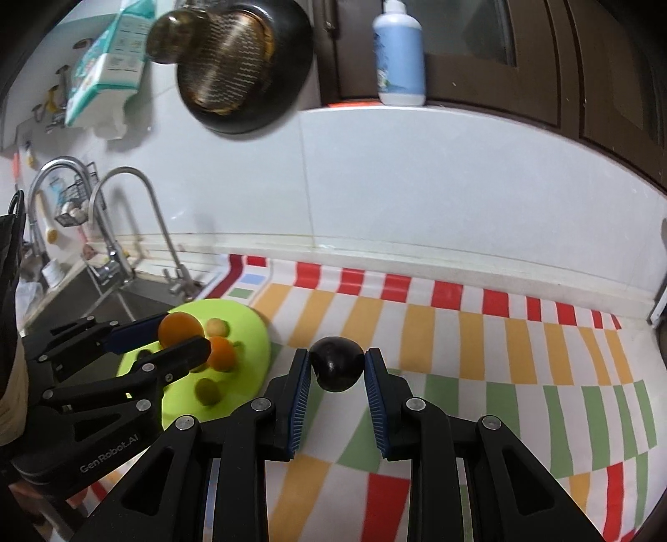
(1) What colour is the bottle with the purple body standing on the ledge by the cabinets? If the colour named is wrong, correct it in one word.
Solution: Blue
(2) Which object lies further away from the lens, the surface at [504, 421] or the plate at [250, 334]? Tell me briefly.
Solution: I think the plate at [250, 334].
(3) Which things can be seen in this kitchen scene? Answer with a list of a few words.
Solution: Gripper, fruit, plate, checked cloth, sink, faucets, pan, bottle, cabinets
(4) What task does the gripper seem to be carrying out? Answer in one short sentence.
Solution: It seems to be moving a dark, round object to or from a plate of fruit.
